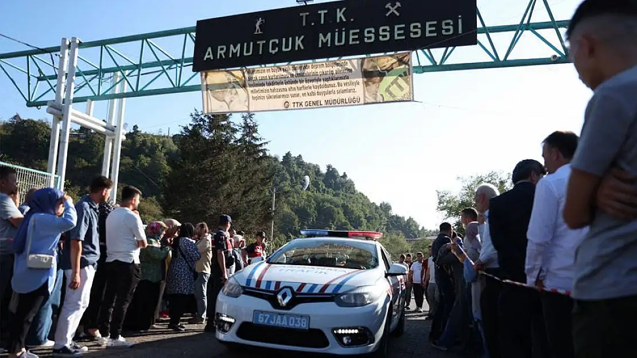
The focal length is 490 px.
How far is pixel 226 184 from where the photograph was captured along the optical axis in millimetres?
43406

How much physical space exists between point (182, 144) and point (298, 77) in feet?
115

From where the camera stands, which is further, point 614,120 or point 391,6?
point 391,6

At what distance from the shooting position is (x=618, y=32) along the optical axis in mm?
1559

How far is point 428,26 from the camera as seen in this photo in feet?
34.4

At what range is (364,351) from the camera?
4.88m

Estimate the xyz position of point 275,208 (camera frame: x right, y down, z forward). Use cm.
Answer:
(-475, 325, 5438)

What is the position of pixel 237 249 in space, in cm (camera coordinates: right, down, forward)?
(-171, 150, 1041)

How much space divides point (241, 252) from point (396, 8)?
6685 millimetres

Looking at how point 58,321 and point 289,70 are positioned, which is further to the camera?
point 289,70

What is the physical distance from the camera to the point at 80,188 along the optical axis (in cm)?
7256

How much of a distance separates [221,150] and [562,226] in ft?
139

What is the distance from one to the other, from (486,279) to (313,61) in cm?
817

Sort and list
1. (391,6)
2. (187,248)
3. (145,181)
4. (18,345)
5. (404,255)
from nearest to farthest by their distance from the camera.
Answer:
(18,345)
(187,248)
(391,6)
(404,255)
(145,181)

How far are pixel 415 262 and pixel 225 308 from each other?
1143cm

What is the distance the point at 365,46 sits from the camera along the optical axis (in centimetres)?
1084

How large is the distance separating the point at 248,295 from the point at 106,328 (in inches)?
83.9

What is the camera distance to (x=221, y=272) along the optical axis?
804 centimetres

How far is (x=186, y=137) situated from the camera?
4456 centimetres

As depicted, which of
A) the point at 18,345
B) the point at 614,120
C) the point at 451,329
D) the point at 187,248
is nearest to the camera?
the point at 614,120

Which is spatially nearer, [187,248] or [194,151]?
[187,248]

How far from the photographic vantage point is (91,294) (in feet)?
21.1

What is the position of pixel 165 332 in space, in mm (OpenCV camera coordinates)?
(-2329, 2342, 7453)
